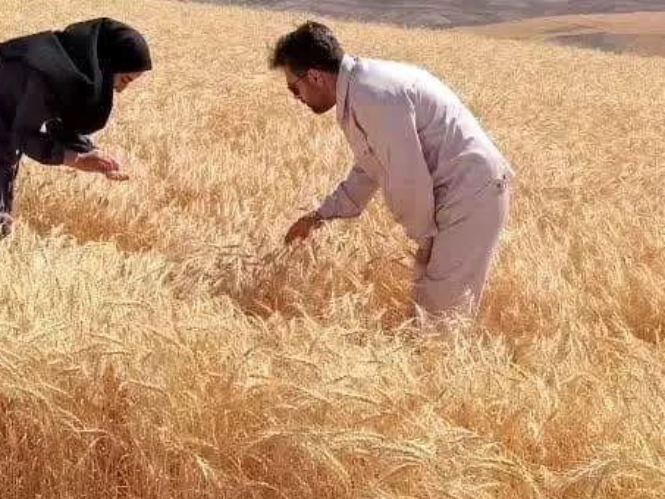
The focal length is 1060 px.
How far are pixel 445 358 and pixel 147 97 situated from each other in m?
8.33

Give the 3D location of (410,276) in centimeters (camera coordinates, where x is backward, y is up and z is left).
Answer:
(-493, -12, -35)

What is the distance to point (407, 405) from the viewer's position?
2423 millimetres

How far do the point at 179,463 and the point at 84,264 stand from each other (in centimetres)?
95

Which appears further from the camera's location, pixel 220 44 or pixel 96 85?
pixel 220 44

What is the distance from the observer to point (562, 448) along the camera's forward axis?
246 centimetres

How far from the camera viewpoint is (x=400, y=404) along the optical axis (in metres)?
2.39

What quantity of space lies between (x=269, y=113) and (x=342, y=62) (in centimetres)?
658

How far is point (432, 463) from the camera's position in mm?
2181

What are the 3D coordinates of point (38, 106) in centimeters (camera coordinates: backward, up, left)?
(-399, 55, 113)

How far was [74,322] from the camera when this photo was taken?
2.68 m

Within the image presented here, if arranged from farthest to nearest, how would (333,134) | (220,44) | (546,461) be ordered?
(220,44)
(333,134)
(546,461)

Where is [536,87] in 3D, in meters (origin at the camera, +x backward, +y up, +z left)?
(-16.37, 2.53, -3.15)

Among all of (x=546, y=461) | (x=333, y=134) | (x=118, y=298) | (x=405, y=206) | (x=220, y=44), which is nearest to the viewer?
(x=546, y=461)

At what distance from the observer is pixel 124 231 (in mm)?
5270

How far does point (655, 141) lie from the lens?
1088 cm

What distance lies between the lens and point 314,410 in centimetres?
239

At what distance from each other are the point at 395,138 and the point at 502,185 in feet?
1.76

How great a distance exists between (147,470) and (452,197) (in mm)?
1896

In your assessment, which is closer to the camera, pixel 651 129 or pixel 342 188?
pixel 342 188

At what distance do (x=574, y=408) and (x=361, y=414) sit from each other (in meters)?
0.55

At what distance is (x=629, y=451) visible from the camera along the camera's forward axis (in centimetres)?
231

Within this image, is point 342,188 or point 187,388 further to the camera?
point 342,188
